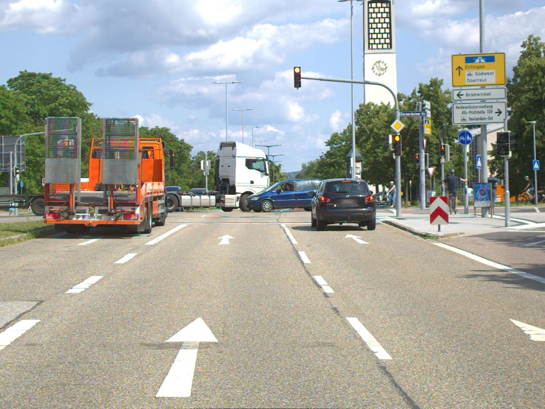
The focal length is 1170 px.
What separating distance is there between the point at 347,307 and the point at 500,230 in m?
20.8

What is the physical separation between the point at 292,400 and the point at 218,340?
3.09 m

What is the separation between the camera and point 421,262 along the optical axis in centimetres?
2244

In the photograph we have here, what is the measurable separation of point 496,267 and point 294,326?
9723 millimetres

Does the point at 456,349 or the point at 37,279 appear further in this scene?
the point at 37,279

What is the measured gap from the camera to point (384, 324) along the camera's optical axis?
12.8m

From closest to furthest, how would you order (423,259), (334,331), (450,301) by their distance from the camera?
1. (334,331)
2. (450,301)
3. (423,259)

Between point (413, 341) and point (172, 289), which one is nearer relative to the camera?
point (413, 341)

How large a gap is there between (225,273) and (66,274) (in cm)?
263

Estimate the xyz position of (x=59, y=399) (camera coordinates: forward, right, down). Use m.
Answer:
(8.22, -1.51, 1.36)

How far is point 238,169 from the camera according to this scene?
6427 centimetres

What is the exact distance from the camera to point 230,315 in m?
13.4

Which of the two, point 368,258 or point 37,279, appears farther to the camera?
point 368,258

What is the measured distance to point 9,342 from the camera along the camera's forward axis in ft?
36.3

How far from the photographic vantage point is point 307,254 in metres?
24.5

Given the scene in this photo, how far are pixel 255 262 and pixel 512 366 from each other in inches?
491

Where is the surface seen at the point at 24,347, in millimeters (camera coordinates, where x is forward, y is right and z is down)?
(10783, -2300, 1312)

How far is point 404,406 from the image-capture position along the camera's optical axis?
8.11 meters

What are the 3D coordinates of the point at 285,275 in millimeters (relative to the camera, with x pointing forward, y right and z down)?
(19275, 210, 1166)

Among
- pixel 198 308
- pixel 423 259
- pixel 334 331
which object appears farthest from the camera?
pixel 423 259

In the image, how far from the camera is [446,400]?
831 cm

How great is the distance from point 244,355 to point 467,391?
2.41 metres

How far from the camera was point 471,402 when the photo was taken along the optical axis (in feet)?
27.2
